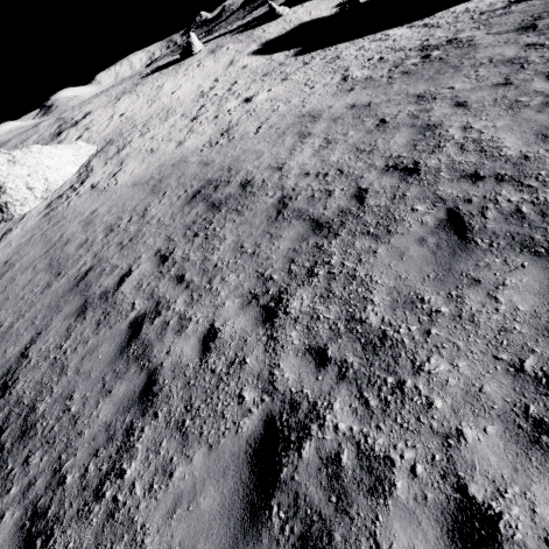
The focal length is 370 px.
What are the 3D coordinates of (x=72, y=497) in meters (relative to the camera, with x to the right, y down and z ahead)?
(-2.55, 2.79, 4.80)

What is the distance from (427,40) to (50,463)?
69.3ft

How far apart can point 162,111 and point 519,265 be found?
2424 centimetres

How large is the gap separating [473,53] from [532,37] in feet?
5.45

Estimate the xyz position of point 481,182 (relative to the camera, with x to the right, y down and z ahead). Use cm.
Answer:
(336, -151, 605)

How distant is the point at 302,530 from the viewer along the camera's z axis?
133 inches

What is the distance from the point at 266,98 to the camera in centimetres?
1878

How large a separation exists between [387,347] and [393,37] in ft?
75.2

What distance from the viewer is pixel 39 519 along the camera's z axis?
4779mm

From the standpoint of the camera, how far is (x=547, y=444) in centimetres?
307

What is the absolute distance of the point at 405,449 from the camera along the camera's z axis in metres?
3.52

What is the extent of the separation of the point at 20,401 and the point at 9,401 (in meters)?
0.34

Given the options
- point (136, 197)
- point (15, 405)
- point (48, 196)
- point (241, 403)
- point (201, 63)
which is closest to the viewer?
point (241, 403)

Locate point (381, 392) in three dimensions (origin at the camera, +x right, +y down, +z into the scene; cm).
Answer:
(113, 124, 405)

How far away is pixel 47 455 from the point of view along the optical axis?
5.59 metres

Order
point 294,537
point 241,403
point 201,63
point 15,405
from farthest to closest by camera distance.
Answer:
point 201,63 → point 15,405 → point 241,403 → point 294,537

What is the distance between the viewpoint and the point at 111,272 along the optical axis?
9.57m

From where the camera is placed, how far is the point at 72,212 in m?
15.1

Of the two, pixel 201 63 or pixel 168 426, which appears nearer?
pixel 168 426

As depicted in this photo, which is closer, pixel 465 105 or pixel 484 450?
pixel 484 450

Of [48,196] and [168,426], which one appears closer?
[168,426]

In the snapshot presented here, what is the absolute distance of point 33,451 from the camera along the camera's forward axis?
5793 mm

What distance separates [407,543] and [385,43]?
2365cm
